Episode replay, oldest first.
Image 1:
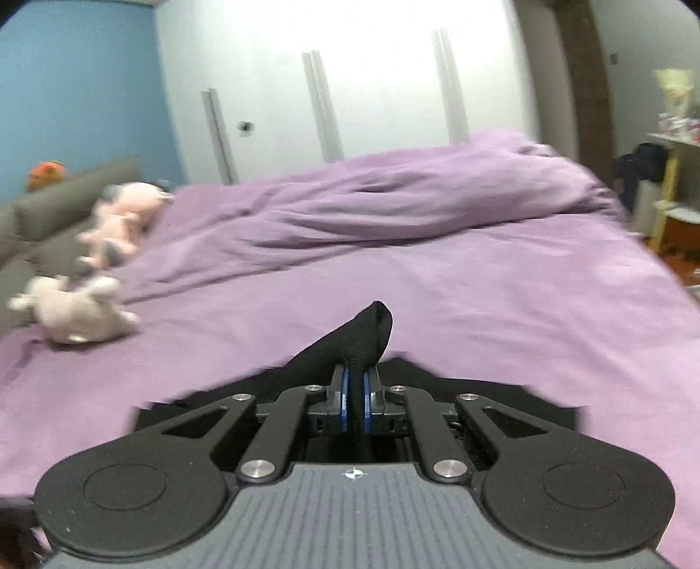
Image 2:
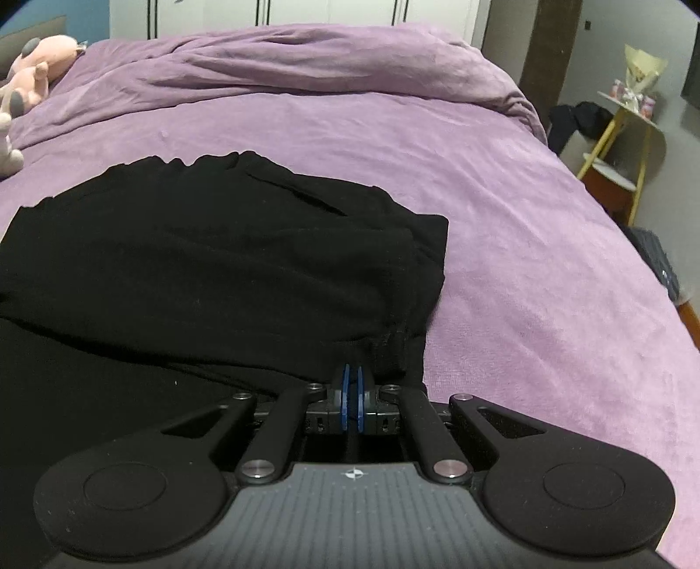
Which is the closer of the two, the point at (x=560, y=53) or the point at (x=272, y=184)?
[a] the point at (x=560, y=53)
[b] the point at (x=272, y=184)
[b]
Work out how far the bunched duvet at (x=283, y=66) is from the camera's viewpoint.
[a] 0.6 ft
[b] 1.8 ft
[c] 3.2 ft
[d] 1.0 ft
[b]
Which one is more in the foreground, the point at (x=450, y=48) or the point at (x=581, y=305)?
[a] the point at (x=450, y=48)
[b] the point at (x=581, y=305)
[b]
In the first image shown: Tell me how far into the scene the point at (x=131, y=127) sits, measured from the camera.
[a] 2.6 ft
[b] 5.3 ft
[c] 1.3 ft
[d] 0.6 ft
[b]
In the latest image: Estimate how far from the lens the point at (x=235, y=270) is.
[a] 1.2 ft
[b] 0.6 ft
[b]
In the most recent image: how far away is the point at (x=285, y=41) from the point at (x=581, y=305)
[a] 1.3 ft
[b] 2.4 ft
[b]
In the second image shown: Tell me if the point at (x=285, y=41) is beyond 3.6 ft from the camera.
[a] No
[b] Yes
[a]
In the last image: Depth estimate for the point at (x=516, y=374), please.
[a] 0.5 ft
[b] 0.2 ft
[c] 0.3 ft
[a]
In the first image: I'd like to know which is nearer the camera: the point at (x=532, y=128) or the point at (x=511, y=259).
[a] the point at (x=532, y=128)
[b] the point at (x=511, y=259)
[b]
